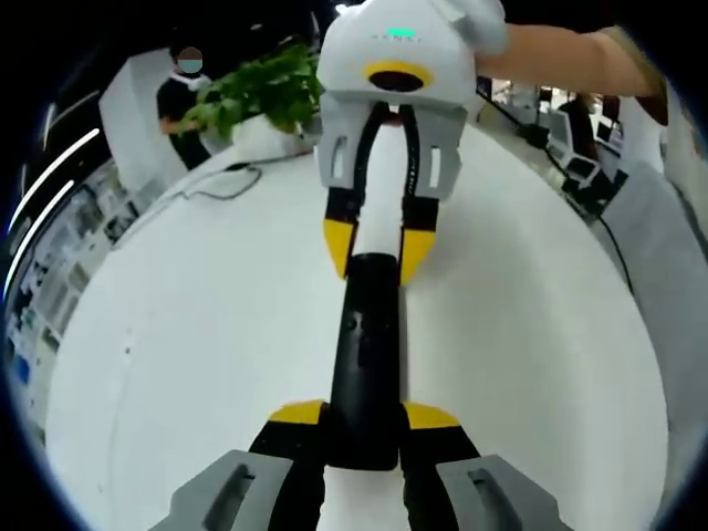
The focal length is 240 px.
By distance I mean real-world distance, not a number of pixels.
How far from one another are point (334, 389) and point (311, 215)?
233 millimetres

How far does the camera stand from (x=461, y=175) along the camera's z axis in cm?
32.9

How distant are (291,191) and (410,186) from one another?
0.897ft

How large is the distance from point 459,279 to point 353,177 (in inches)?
4.90

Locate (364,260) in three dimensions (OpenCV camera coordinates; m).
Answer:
(0.000, -0.018, 0.180)

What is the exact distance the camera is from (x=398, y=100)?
0.104 m

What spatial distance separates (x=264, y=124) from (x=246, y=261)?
38.9cm

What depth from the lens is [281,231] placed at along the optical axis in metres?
0.277

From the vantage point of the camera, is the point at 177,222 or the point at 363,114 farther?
the point at 177,222

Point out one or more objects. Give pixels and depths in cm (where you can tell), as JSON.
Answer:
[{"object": "black remote control", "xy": [365, 354], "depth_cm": 12.6}, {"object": "cable", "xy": [227, 197]}, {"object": "potted plant", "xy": [260, 100], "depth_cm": 33.4}, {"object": "white desk", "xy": [199, 332], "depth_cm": 18.8}, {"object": "person", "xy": [183, 105]}]

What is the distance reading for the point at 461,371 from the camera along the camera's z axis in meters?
0.143

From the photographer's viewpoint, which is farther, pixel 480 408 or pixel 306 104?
pixel 306 104

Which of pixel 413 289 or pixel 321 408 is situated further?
pixel 413 289

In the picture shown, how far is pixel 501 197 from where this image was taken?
279 millimetres

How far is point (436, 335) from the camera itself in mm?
164

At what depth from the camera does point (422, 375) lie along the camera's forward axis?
146 mm

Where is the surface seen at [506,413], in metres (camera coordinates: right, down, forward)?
(0.094, 0.085, 0.117)

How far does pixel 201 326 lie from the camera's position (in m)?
0.193
